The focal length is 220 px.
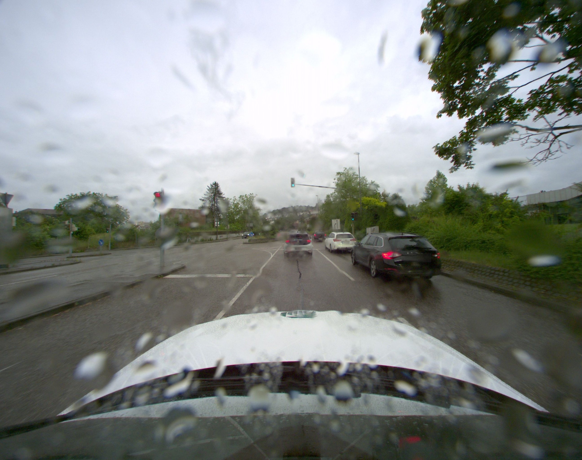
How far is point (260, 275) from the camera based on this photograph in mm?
7628

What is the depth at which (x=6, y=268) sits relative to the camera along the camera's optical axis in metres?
10.8

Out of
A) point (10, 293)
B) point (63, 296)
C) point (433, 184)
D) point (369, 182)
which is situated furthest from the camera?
point (369, 182)

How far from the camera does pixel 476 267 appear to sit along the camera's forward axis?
6.82 meters

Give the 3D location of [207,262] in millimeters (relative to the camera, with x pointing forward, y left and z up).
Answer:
(11230, 4520, -1736)

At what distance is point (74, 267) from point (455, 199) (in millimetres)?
23652

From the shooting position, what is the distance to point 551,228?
8022mm

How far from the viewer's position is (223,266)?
9859 millimetres

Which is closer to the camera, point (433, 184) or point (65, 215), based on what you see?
point (433, 184)

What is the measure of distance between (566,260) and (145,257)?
1946 cm

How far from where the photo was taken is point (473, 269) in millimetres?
6912

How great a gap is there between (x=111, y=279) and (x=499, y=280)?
36.8ft

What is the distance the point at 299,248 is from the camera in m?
12.8

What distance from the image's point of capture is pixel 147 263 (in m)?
12.0

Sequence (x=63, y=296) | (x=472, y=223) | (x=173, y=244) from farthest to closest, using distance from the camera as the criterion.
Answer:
(x=173, y=244), (x=472, y=223), (x=63, y=296)

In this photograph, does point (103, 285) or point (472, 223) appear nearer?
point (103, 285)

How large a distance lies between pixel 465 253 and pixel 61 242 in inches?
1669

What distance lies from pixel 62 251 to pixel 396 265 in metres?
36.8

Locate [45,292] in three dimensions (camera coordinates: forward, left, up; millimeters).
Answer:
(5438, 6230, -1565)

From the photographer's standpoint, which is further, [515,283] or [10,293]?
[10,293]

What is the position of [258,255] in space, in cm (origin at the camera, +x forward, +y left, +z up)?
(1399, 238, -171)

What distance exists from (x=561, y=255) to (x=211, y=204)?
263ft

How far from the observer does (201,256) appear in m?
14.4
